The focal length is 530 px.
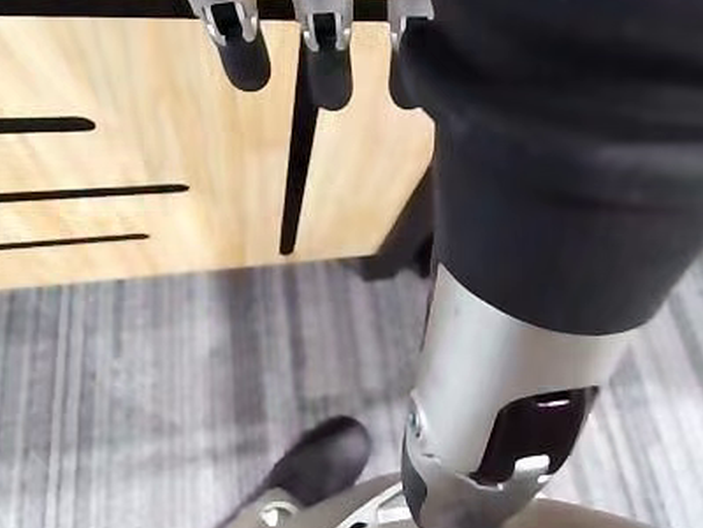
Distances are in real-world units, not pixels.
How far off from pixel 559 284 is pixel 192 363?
23.86 inches

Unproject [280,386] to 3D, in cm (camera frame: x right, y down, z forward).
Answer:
(-8.0, 13.9, 62.9)

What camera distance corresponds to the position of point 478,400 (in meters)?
0.088

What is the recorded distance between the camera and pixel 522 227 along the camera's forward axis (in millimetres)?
66

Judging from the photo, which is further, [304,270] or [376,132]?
[304,270]

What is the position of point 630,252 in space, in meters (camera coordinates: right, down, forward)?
(0.035, -0.001, 0.064)

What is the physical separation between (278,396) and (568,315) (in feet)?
1.907

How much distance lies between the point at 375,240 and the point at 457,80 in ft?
1.652

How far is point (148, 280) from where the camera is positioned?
0.656 metres

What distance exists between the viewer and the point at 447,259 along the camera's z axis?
0.264ft

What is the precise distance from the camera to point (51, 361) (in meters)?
0.615

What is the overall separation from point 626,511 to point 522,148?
2.359ft

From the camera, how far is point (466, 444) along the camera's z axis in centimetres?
9.6

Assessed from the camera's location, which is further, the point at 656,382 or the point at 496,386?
the point at 656,382

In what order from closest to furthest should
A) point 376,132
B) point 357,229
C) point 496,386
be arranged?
point 496,386
point 376,132
point 357,229

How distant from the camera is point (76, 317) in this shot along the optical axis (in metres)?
0.633

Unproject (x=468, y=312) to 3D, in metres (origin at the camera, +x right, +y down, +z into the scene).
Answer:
(0.018, 0.007, 0.081)

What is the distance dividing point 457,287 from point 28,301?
671 millimetres

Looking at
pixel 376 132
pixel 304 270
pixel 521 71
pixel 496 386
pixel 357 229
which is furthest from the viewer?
pixel 304 270

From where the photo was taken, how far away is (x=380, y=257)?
0.620m

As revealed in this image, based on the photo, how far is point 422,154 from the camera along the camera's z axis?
0.402m

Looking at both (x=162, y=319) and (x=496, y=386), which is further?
(x=162, y=319)

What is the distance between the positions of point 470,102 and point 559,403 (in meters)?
0.052
